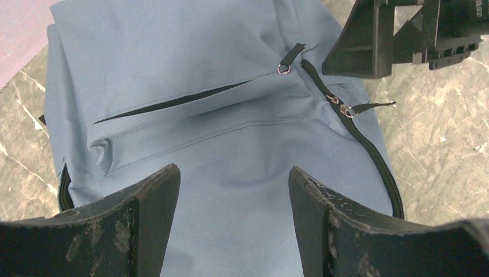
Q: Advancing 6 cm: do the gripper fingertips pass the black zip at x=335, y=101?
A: No
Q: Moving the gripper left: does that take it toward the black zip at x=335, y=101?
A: No
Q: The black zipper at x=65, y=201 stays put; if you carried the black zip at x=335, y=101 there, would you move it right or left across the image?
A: Left
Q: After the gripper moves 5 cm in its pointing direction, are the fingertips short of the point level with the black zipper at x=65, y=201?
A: No
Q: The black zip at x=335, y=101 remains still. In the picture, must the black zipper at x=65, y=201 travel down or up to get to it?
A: Up
